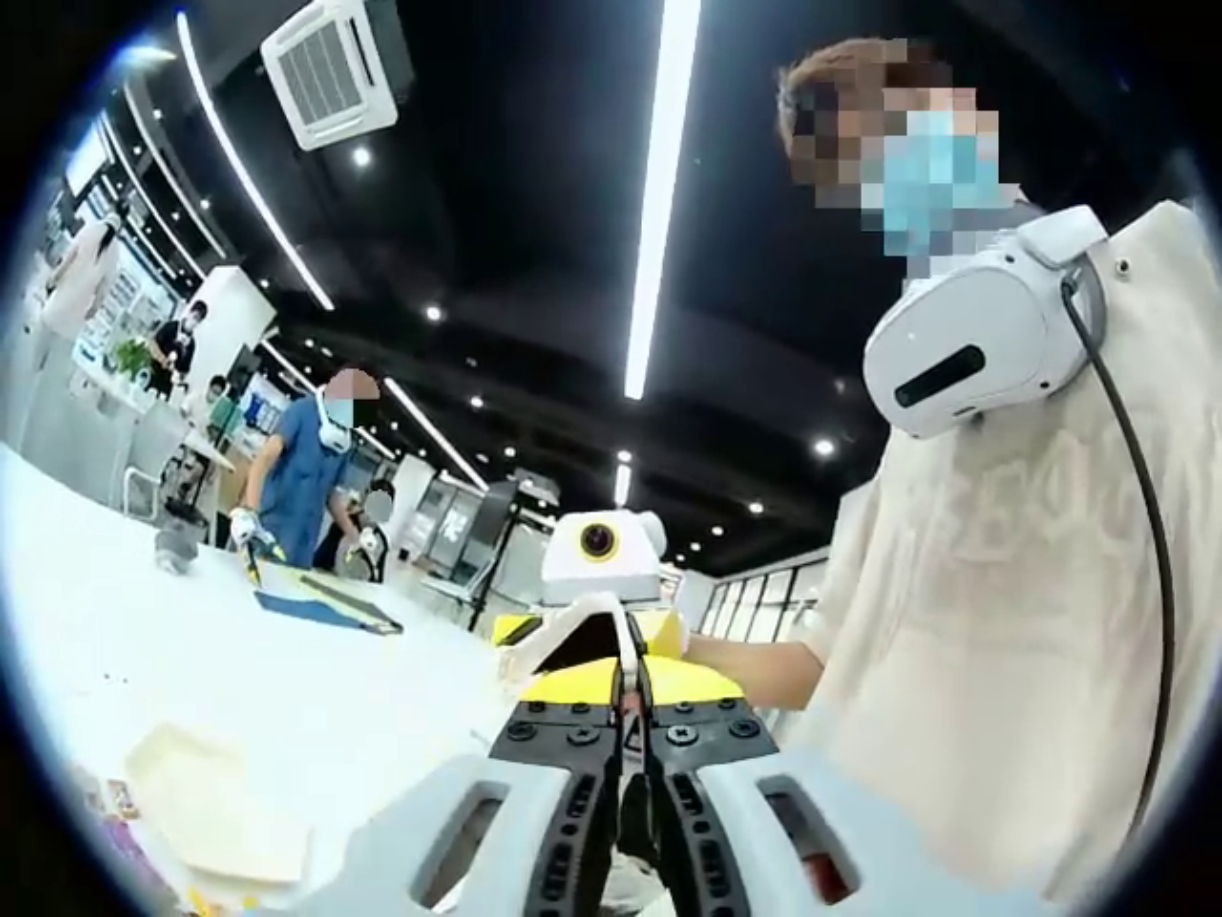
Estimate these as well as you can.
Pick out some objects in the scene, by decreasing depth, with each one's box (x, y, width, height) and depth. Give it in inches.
1. white VR headset: [315, 390, 36, 63]; 49.9 in
2. blue folded cloth: [256, 590, 114, 40]; 32.0 in

